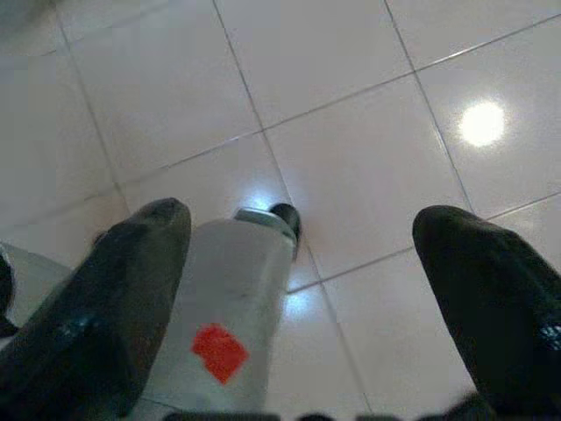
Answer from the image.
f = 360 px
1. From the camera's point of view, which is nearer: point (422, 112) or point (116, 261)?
Point (116, 261)
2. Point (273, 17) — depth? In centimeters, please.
66.6 centimeters
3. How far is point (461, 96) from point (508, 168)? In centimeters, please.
15.8 centimeters
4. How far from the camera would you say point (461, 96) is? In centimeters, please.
64.1 centimeters
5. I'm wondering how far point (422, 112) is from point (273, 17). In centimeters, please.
33.3 centimeters
